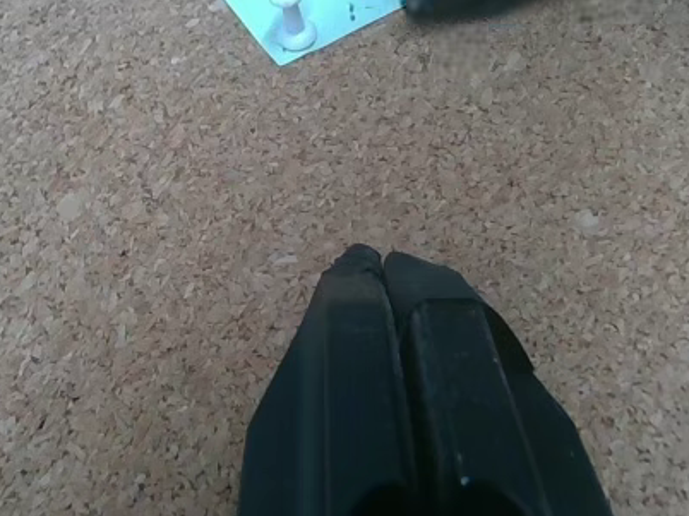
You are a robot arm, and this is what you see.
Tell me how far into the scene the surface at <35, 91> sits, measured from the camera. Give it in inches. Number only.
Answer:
5.0
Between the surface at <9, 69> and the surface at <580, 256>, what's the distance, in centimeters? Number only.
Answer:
11.4
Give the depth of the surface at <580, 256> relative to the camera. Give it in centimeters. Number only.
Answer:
10.8
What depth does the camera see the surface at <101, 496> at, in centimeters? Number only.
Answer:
9.3
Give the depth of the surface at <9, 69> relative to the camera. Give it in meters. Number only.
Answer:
0.131
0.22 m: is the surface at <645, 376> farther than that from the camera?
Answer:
no
